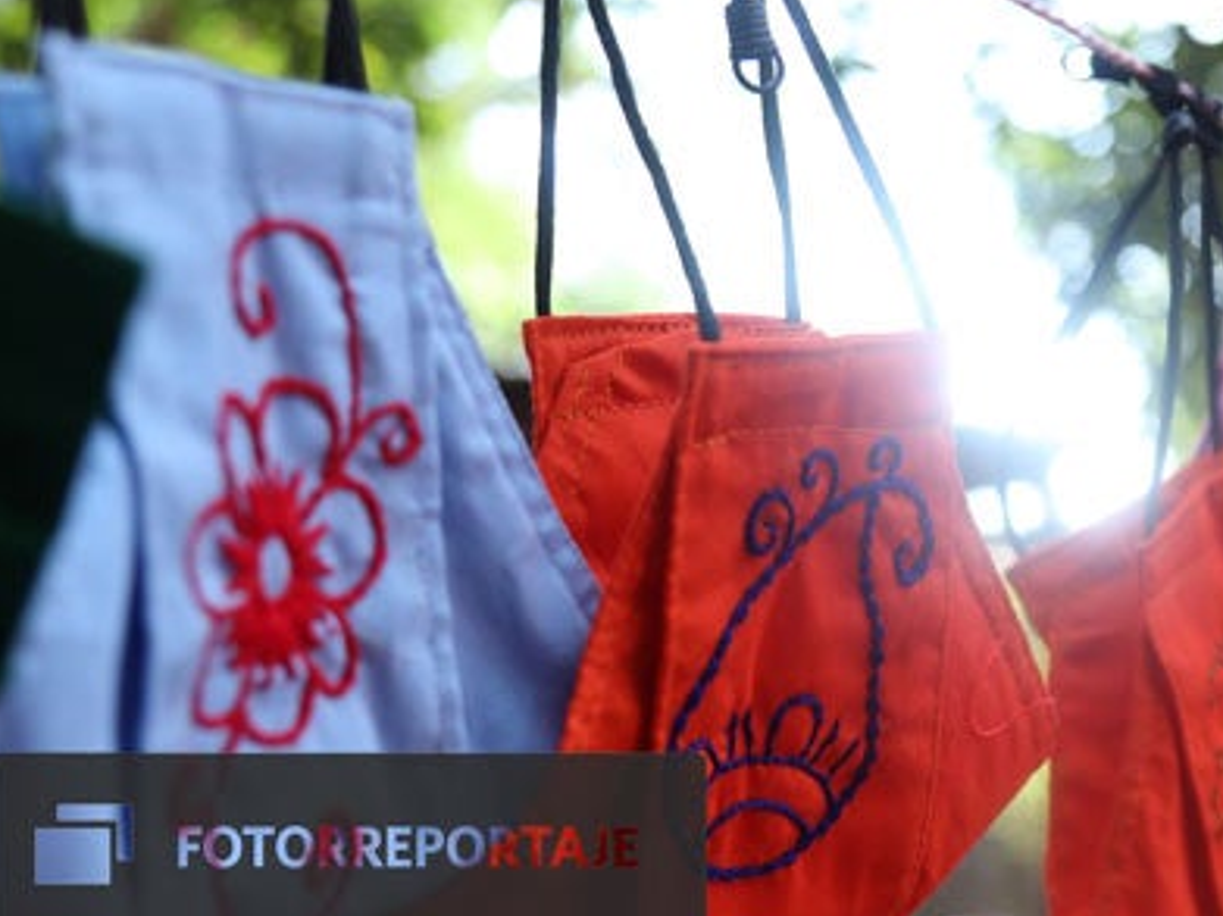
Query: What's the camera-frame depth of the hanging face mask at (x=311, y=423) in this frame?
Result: Maybe 17.8 inches.
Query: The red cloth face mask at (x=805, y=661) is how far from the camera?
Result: About 20.5 inches.
